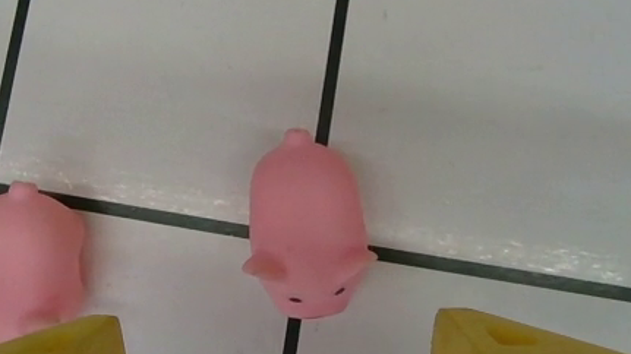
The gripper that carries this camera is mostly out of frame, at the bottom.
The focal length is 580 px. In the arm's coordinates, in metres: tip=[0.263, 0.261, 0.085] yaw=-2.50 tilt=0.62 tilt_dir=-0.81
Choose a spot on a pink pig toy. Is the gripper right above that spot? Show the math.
Pink pig toy: at (311, 255)
Where the gripper would land: (293, 299)
Offset right in the image: about 0.005 m
Offset up in the image: about 0.011 m
Image right, in the arm's axes = (cos(yaw), sin(yaw)) = (cos(-2.50), sin(-2.50)) = (-0.801, -0.598)
Image up, in the arm's axes = (-sin(yaw), cos(yaw)) = (0.598, -0.801)
Move = offset right * image right + offset up * image up = 0.005 * (-0.801, -0.598) + 0.011 * (0.598, -0.801) = (0.003, -0.012) m
Goal = tip + move = (0.263, 0.261) + (0.003, -0.012) = (0.266, 0.249) m
Distance to move = sqrt(0.003^2 + (-0.012)^2) = 0.012 m
Lined up (within 0.02 m)? 0.012 < 0.02, so yes
